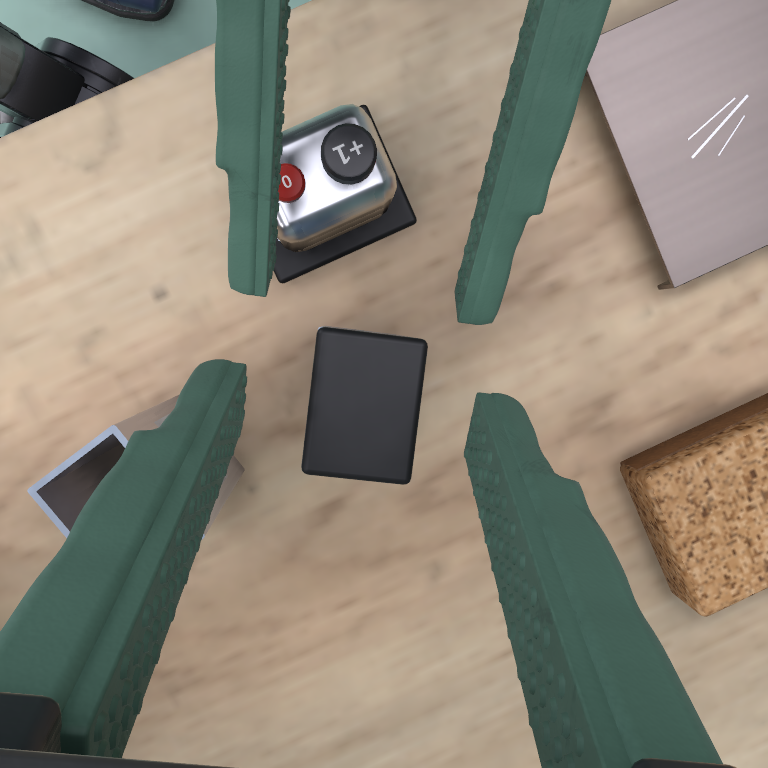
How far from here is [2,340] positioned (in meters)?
0.276

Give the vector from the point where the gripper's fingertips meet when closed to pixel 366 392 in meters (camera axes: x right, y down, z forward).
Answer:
(0.001, -0.004, 0.021)

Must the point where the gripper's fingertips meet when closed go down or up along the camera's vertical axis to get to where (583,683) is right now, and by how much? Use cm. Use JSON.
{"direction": "down", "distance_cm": 3.0}

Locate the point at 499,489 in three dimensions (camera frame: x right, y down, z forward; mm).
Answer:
(22, 20, 134)

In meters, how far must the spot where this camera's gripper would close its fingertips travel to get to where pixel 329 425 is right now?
0.023

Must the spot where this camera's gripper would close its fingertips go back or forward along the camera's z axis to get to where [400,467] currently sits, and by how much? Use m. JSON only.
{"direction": "forward", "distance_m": 0.024}

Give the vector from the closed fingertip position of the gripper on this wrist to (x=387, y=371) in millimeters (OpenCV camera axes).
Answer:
(7, -9, 21)

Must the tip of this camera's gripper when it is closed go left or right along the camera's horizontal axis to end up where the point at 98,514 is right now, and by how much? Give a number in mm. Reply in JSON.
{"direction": "left", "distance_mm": 35}

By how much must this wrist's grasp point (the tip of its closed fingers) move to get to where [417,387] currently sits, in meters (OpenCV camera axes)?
(0.015, -0.005, 0.022)

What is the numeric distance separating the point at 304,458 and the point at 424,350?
0.141ft

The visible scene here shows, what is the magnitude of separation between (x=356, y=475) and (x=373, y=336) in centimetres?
3.7

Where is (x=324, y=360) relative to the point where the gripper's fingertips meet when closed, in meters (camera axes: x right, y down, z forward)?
(-0.010, -0.012, 0.020)

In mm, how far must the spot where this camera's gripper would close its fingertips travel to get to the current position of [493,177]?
69

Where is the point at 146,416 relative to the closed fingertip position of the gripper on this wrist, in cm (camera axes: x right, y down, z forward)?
(-6.8, 0.4, 5.4)

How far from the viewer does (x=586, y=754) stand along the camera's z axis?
8.0cm

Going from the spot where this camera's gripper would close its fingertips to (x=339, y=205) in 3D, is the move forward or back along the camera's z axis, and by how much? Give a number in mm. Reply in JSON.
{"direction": "forward", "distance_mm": 67}

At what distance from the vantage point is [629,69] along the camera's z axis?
27.1 centimetres

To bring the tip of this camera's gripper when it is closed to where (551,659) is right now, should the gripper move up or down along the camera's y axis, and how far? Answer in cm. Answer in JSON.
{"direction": "down", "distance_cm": 3.1}

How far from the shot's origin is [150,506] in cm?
10.5

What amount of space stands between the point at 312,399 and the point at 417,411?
2.8 cm
